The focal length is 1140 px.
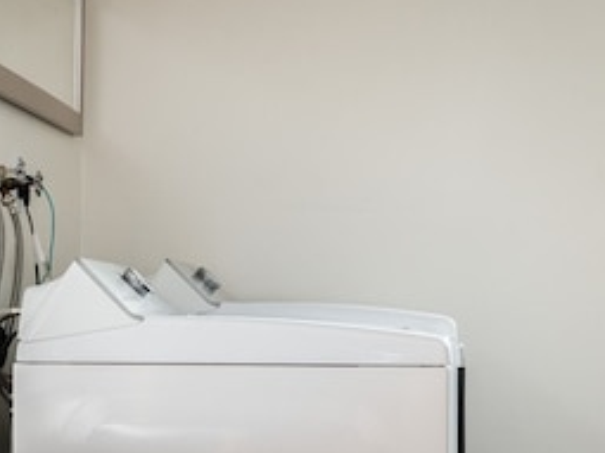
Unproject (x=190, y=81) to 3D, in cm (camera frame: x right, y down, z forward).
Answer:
(-30, -39, 318)

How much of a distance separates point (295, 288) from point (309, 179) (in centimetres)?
30

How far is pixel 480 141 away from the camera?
122 inches

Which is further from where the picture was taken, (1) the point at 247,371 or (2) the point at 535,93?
(2) the point at 535,93

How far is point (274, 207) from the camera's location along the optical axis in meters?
3.13

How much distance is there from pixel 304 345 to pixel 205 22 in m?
1.37

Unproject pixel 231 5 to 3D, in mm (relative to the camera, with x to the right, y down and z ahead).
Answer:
(-191, -598, 3178)

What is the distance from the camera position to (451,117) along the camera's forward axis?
3.12 m

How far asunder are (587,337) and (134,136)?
136 cm

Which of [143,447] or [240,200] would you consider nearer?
[143,447]

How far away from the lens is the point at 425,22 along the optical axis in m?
3.14

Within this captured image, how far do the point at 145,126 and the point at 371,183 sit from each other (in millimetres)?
637

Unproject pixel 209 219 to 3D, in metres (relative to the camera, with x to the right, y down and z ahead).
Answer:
(-0.25, -0.02, 3.14)

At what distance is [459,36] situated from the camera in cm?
314

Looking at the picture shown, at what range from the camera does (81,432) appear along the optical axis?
209 centimetres

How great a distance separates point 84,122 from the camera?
317 cm

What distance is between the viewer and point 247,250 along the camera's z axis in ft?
10.3

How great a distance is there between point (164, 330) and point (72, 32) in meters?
1.24

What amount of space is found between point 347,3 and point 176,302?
110 cm

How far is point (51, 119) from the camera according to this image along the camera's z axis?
2.83 m

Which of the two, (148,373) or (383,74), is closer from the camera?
(148,373)
